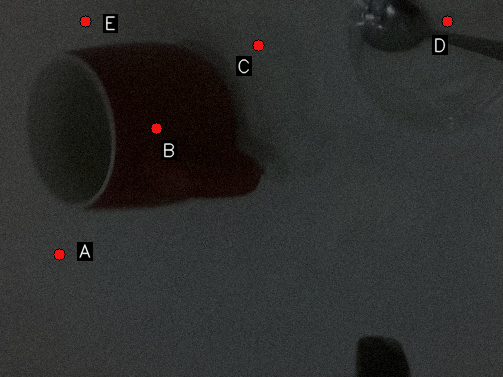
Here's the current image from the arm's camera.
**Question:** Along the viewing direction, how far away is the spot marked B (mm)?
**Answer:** 347 mm.

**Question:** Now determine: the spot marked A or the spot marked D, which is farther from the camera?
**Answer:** The spot marked A.

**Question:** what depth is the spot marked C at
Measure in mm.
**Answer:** 386 mm.

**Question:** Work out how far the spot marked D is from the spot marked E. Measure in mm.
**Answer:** 265 mm.

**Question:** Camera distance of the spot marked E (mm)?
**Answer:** 481 mm.

